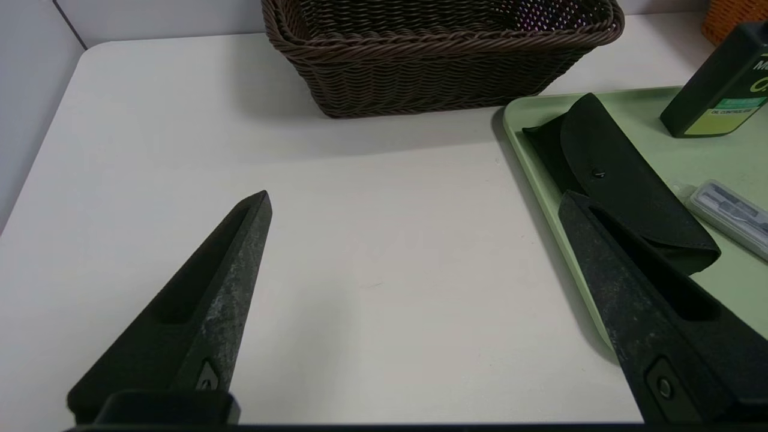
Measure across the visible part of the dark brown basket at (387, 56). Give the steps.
Actual span ≈ 24.6 cm
Edges: (287, 58), (579, 58)
Span in the image = 579 - 287 = 292 px
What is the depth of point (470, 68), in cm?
33.0
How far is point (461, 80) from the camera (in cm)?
34.6
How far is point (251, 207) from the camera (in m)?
0.107
